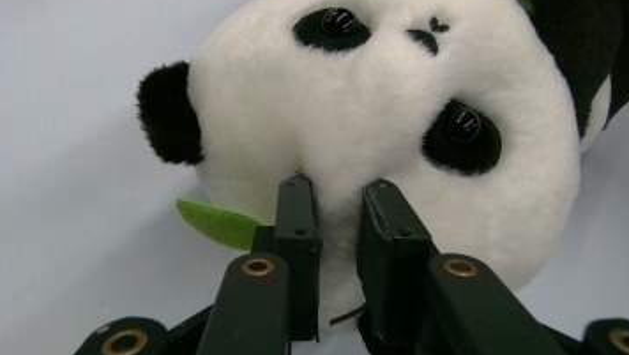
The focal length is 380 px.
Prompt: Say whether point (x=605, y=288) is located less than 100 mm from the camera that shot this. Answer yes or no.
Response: No

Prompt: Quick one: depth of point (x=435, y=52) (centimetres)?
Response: 12.2 cm or so.

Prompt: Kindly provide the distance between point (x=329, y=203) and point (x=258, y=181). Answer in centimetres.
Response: My estimate is 3.3 cm.

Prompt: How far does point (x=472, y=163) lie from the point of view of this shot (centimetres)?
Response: 11.2 cm.

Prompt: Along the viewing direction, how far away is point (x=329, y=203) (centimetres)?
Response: About 11.3 cm.

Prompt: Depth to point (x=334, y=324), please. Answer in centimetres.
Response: The depth is 13.4 cm.

